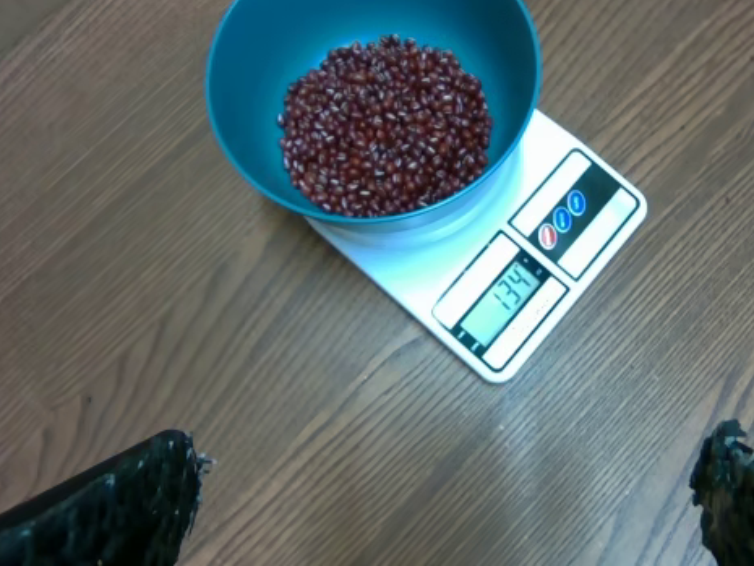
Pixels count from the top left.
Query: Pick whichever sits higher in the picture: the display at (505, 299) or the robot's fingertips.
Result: The display at (505, 299).
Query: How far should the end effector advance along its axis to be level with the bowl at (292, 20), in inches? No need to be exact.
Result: Around 10 in.
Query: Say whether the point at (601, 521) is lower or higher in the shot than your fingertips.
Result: Lower.
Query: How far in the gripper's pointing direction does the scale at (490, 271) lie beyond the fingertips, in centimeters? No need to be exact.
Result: Around 21 cm.
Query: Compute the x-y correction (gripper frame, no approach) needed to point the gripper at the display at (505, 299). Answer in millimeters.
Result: Right by 31 mm / down by 78 mm.
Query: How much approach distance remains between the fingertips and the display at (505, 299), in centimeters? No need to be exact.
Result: Around 21 cm.
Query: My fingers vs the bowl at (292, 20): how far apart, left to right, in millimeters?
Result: Left by 93 mm.
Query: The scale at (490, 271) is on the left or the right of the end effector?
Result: Right.
